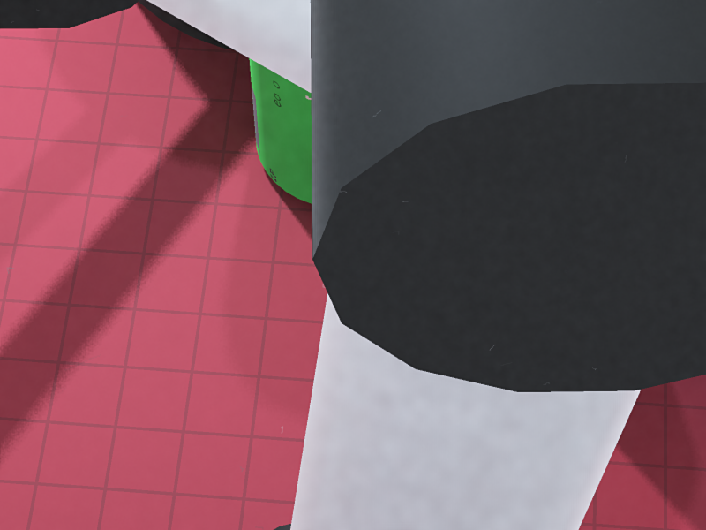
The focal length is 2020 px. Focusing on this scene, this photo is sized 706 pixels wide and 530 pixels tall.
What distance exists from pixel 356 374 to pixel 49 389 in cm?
48.5

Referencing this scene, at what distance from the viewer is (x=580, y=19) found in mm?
279

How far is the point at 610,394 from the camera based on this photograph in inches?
15.41

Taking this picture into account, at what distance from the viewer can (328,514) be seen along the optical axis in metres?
0.460

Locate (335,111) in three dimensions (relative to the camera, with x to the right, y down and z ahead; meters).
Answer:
(-0.003, -0.023, 0.304)

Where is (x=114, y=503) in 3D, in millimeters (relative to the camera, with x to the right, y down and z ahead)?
(-100, 99, 842)

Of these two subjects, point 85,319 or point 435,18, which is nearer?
point 435,18

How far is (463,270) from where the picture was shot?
31.3 cm

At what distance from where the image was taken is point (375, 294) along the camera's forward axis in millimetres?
319

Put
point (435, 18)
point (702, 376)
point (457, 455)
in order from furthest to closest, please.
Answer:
1. point (702, 376)
2. point (457, 455)
3. point (435, 18)

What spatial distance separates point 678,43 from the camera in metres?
0.277

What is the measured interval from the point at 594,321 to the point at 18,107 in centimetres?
65.9

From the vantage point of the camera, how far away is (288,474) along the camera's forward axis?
2.783 ft

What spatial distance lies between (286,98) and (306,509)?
1.299 ft

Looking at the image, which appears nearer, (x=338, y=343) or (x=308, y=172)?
(x=338, y=343)

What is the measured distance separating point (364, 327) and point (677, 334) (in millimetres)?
52

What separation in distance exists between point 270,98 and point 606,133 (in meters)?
0.588

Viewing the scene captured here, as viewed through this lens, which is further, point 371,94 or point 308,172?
point 308,172

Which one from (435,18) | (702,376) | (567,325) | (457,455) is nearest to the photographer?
(435,18)

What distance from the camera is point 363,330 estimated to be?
1.078ft

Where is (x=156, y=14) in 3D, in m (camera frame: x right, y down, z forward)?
(-0.095, -0.121, 0.977)

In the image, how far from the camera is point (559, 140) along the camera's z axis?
11.19 inches

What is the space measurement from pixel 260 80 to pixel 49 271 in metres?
0.132
